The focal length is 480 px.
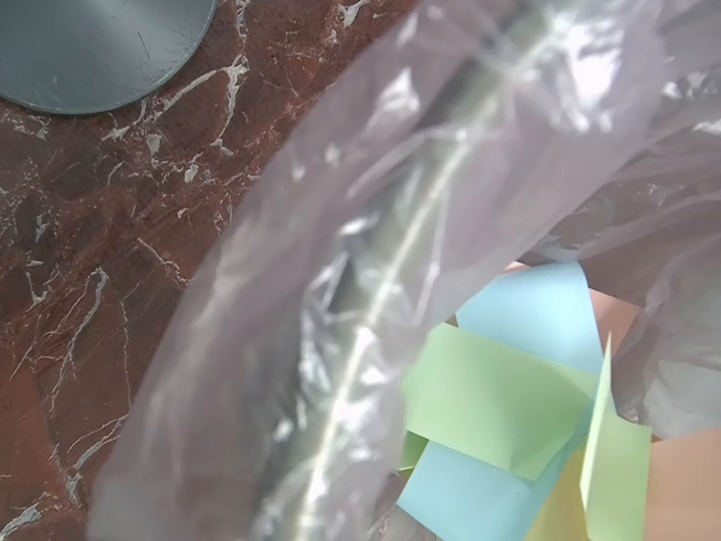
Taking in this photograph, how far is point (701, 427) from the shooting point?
22.3 centimetres

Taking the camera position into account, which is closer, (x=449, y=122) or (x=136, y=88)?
(x=449, y=122)

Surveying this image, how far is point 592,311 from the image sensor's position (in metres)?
0.231

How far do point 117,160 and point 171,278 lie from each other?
8.4cm

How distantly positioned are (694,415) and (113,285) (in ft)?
0.980

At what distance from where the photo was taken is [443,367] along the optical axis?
0.240 meters

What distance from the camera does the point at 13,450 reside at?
258mm

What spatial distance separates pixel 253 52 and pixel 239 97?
0.108 feet

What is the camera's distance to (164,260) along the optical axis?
11.90 inches

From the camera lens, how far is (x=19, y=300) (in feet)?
0.888

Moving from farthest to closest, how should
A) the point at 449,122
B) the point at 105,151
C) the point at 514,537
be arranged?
the point at 105,151 > the point at 514,537 > the point at 449,122

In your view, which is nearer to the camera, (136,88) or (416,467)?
(416,467)

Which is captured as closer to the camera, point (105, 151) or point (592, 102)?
point (592, 102)

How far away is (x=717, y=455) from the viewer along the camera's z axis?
0.216m

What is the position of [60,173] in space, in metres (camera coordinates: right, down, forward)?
(-0.200, -0.062, 0.288)

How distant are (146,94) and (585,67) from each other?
0.986 feet

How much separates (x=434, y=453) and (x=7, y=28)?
353mm

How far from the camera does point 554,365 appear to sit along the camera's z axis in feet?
0.767

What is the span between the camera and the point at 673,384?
228 millimetres

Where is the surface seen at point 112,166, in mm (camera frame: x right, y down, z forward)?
(-166, -67, 299)

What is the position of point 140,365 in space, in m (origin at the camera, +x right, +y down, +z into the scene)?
(-0.144, 0.058, 0.289)

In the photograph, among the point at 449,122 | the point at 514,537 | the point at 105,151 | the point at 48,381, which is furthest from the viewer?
the point at 105,151

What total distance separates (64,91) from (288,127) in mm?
151
